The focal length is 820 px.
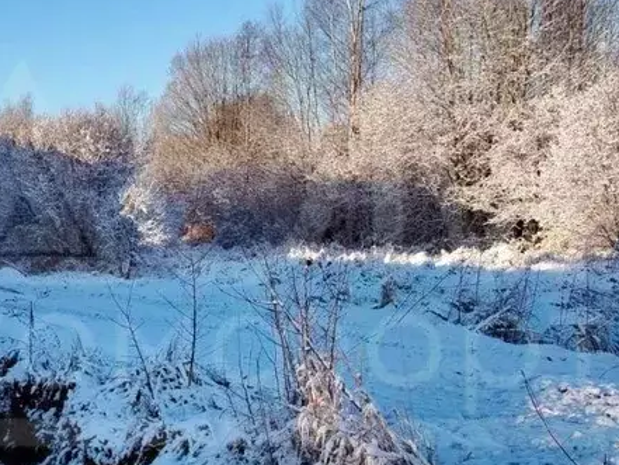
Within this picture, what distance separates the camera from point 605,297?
1244cm

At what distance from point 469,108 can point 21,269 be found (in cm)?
1234

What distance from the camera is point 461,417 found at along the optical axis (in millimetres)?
6936

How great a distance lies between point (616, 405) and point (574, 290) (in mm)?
6020

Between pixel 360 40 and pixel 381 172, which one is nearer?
pixel 381 172

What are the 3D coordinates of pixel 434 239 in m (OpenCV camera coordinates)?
(3.37, 0.24, 22.93)

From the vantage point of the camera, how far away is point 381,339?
9991mm

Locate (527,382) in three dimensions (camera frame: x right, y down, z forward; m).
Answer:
(1.98, 1.39, 7.63)

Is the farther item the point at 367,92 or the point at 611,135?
the point at 367,92

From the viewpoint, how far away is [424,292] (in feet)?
42.6

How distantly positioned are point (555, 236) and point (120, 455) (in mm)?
13315

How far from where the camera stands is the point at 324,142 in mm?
26587

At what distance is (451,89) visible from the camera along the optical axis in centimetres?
2292

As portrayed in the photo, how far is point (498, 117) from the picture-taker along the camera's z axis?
22.1m

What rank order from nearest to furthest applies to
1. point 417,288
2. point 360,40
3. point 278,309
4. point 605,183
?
1. point 278,309
2. point 417,288
3. point 605,183
4. point 360,40

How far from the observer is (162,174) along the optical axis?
91.4 ft

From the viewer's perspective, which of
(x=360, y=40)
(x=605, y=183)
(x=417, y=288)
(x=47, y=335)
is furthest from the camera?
(x=360, y=40)

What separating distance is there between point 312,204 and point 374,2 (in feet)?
26.5

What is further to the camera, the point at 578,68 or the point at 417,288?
the point at 578,68

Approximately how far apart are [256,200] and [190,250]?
16.9ft

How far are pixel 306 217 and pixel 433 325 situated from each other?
14.1m

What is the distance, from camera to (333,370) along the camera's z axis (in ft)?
17.6

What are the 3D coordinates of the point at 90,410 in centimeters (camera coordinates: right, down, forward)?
(-219, 178, 794)
